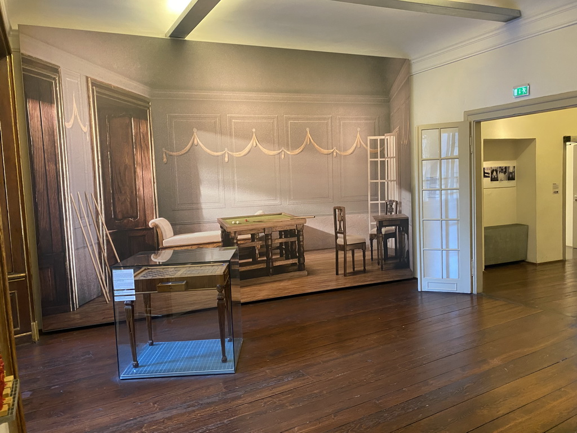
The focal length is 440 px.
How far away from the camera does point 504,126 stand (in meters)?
6.84

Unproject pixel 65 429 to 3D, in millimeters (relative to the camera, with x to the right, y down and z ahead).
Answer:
(-1417, 1356, 2770)

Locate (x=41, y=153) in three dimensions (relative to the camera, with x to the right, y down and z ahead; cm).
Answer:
(-254, -65, 448)

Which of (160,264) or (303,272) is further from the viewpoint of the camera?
(303,272)

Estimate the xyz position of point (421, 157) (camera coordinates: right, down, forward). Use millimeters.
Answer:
(1722, -771, 5652)

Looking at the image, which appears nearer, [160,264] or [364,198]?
[160,264]

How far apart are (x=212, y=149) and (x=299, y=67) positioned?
1567 mm

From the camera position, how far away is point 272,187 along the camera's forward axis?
5648 millimetres

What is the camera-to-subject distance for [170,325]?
4.28m

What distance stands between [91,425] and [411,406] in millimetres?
2088

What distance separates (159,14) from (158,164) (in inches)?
63.6

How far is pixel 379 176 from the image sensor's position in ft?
19.9

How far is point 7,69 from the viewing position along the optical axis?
166 inches

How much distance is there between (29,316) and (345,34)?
15.5ft

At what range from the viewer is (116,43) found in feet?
15.7

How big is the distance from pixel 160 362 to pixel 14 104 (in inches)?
115

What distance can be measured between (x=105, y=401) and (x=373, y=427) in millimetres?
1887

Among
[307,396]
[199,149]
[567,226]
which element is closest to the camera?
[307,396]

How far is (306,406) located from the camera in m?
2.94

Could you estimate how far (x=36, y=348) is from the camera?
4238 mm

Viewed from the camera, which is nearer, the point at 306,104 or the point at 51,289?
the point at 51,289

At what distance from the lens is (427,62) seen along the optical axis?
5.89 metres

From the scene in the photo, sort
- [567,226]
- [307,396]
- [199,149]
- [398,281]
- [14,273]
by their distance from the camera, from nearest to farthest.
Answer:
1. [307,396]
2. [14,273]
3. [199,149]
4. [398,281]
5. [567,226]
